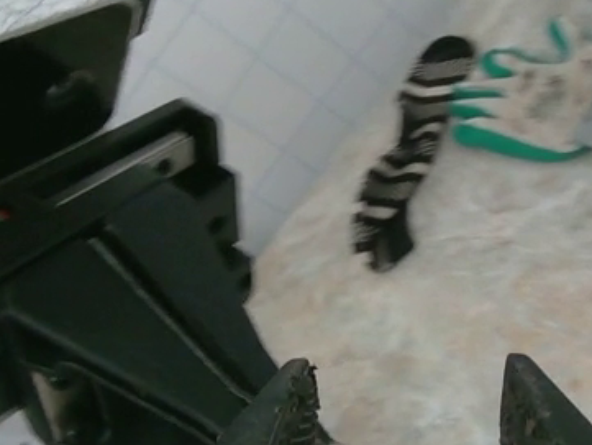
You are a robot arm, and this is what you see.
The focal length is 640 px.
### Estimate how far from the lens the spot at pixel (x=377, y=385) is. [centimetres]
50.1 centimetres.

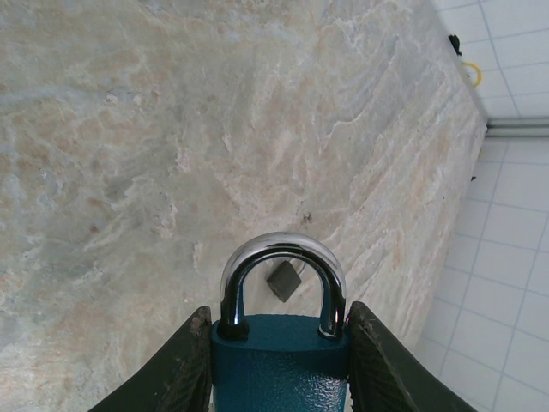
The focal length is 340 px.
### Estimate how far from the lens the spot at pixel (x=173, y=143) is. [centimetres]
24.1 centimetres.

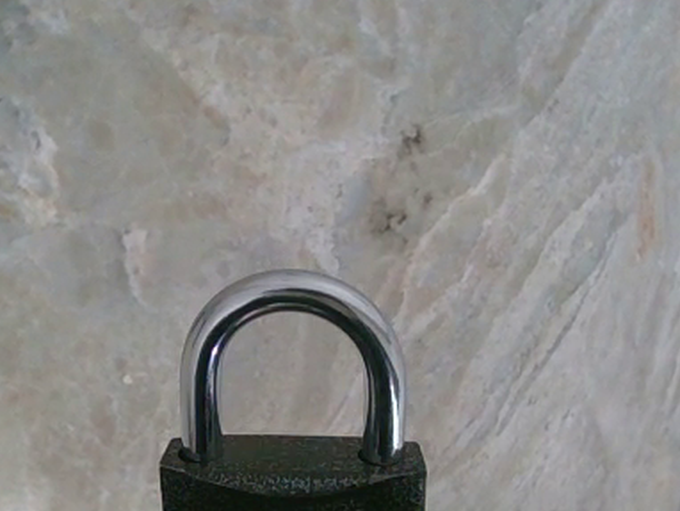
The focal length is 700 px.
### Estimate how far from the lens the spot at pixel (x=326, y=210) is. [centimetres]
25.9 centimetres.

